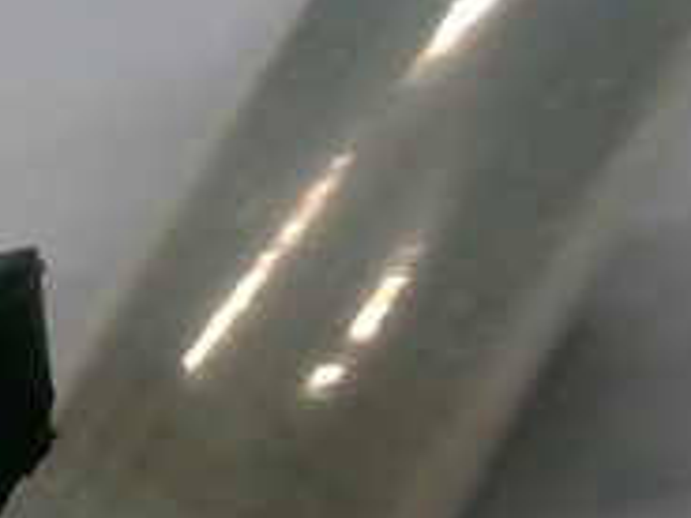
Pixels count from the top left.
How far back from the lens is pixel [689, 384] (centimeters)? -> 14.5 centimeters
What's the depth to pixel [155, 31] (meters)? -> 0.179 meters
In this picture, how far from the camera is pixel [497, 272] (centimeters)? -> 15.5 centimeters
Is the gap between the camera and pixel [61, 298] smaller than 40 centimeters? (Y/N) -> Y
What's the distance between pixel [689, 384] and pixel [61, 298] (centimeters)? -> 12.3 centimeters
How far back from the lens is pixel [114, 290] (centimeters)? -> 16.7 centimeters
